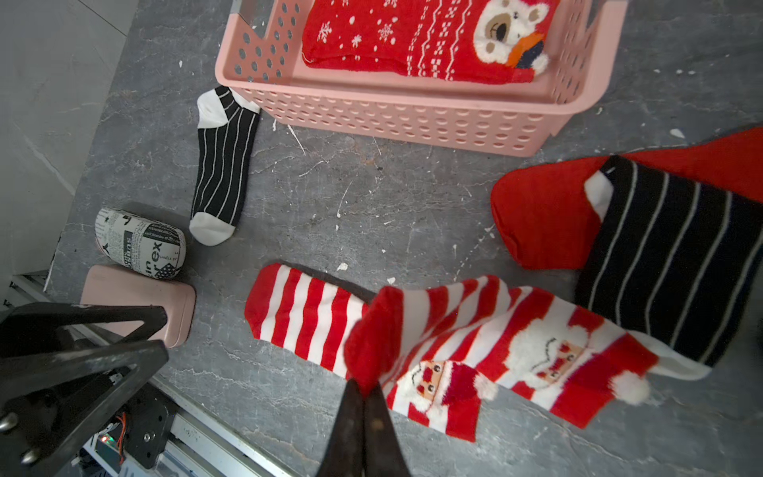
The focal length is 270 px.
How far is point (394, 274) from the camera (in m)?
0.256
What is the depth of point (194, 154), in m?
0.356
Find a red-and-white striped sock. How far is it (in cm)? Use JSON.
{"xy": [581, 350], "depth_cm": 18.0}
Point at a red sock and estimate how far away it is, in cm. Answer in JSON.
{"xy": [433, 38], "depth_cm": 24.4}
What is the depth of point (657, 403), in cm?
18.9
